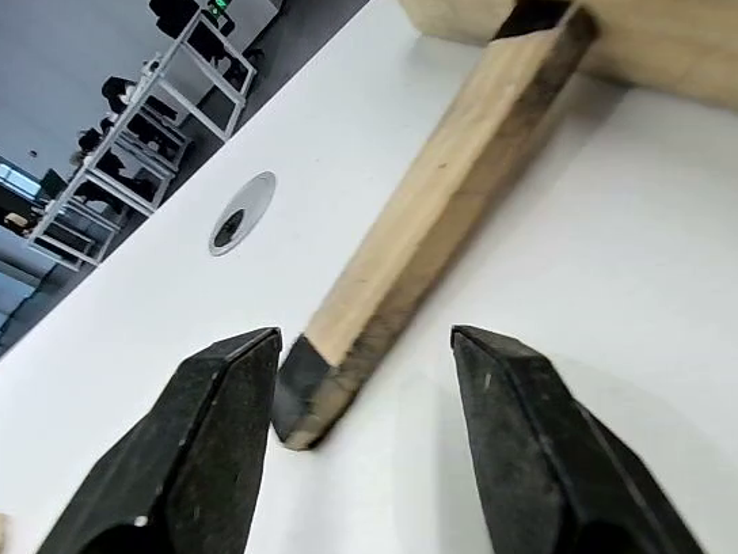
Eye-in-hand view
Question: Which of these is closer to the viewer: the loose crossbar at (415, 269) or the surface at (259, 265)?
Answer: the loose crossbar at (415, 269)

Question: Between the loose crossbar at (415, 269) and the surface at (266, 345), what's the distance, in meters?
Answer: 0.063 meters

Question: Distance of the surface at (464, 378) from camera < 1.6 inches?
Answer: no

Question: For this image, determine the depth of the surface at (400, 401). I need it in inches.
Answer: 5.2 inches

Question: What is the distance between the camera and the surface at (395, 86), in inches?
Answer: 10.3 inches

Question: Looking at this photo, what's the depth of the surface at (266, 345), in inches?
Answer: 3.5 inches

